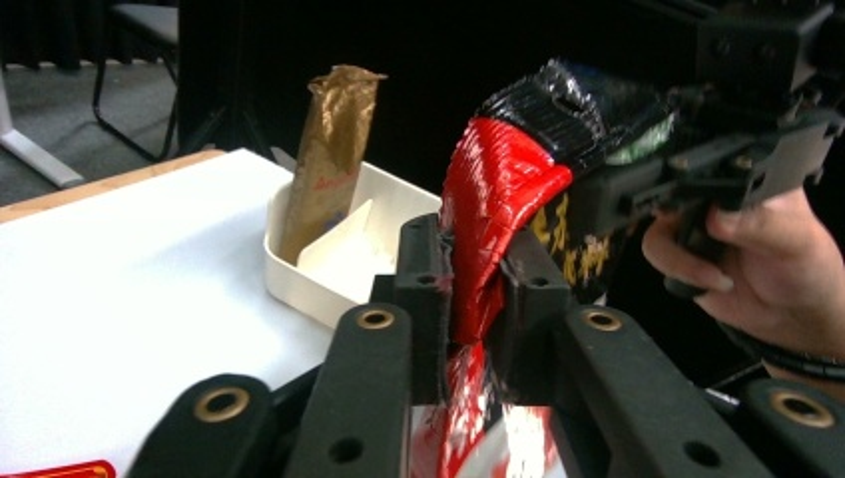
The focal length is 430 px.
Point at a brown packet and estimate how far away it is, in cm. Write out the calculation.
Pixel: (335, 134)
Edge pixels: (300, 251), (351, 67)
Apparent span = sqrt((351 - 300)**2 + (251 - 67)**2) = 191 px
Actual span ~ 15.8 cm
Depth = focal length * actual span / apparent span = 430 * 15.8 / 191 = 35.6 cm
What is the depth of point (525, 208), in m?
0.092
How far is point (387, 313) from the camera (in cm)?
6.8
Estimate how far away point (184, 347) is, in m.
0.311
